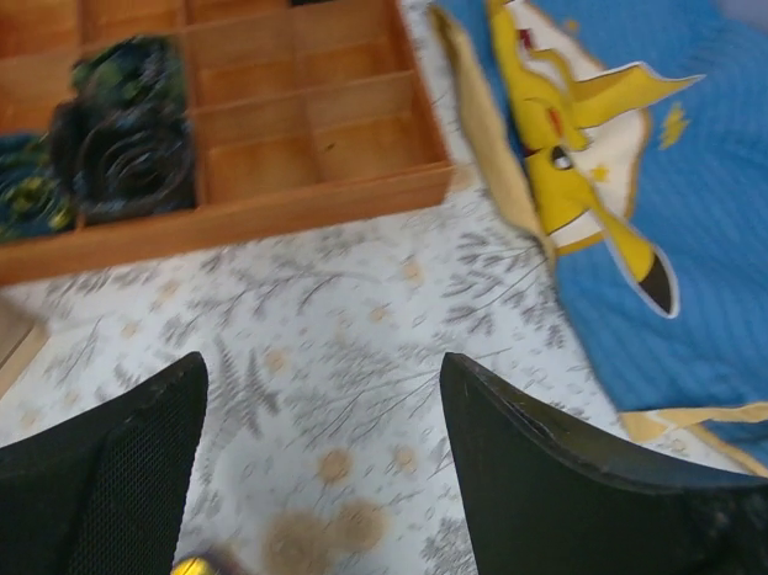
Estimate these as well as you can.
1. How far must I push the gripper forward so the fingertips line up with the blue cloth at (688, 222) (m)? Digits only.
0.209
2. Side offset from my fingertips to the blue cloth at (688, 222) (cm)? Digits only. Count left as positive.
-26.2
